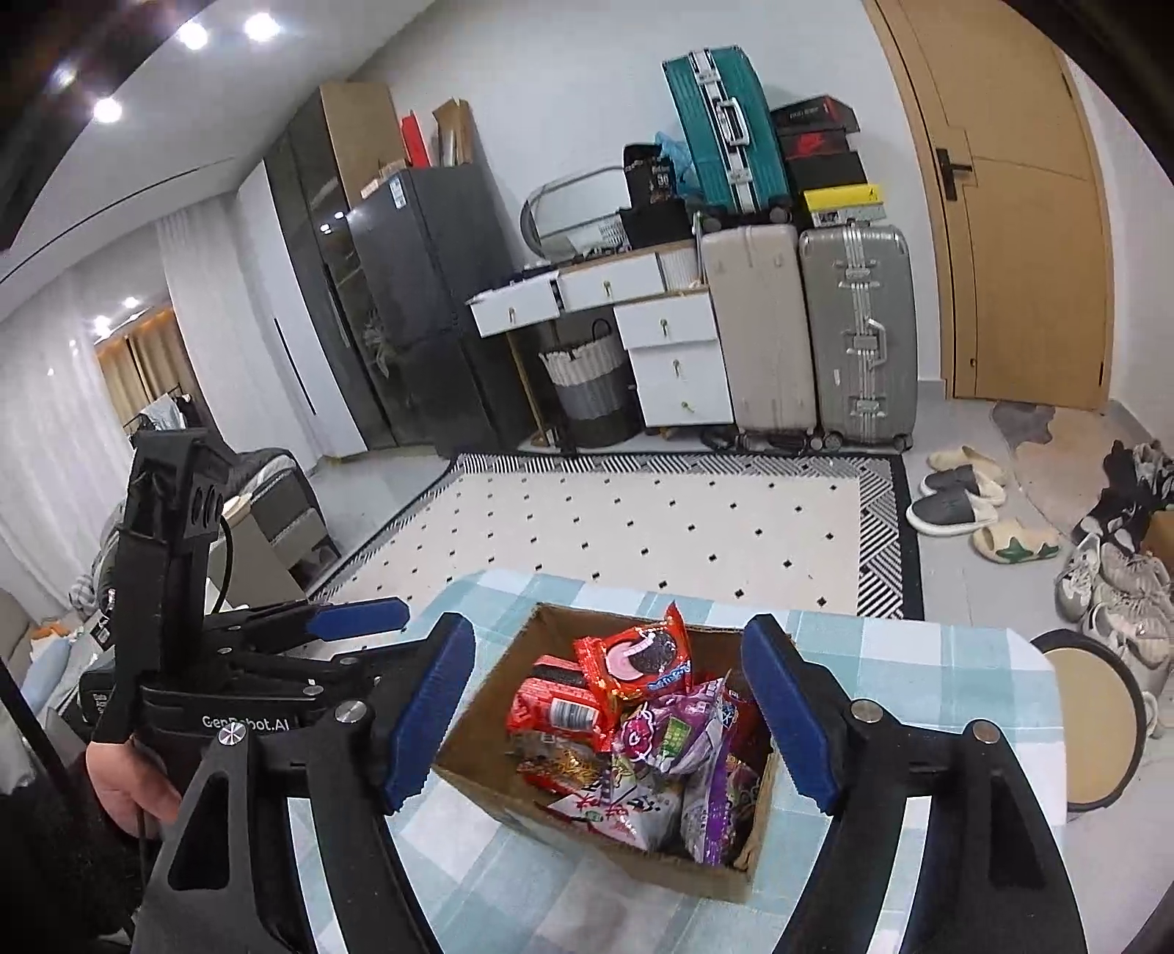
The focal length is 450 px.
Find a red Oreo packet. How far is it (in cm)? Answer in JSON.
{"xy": [637, 664], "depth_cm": 27.1}
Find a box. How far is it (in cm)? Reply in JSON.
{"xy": [475, 759], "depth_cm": 27.8}
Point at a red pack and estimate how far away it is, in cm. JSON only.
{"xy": [556, 704], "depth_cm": 27.3}
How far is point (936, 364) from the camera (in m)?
1.568
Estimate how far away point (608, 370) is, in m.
1.867
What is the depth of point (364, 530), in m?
2.083
